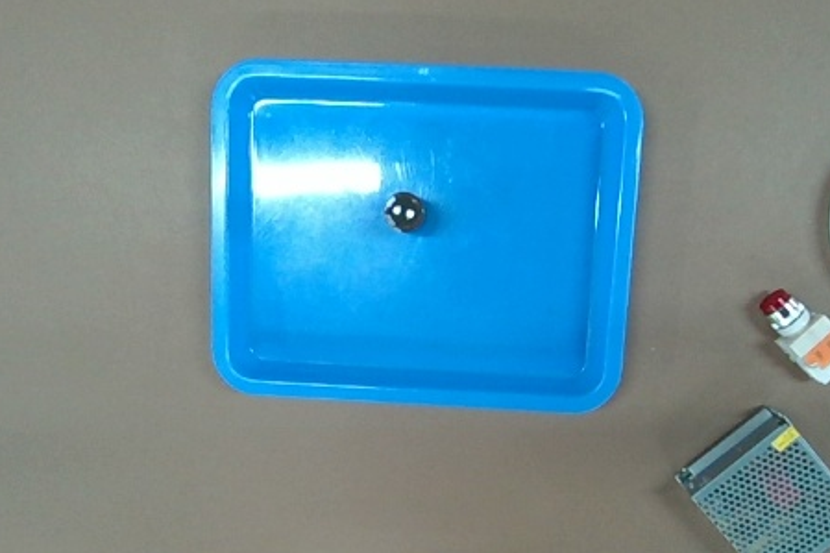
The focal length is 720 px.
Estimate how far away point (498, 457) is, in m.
0.62
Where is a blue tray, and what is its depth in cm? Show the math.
Pixel: (488, 306)
Endpoints: (211, 224), (630, 244)
Apparent size = √((630 - 211)² + (244 - 224)²) = 419 px
True size ≈ 33.5 cm
Depth = focal length · true size / apparent size = 720 · 33.5 / 419 = 57.6 cm
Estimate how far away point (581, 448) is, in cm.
62.1
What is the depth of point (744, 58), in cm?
56.4
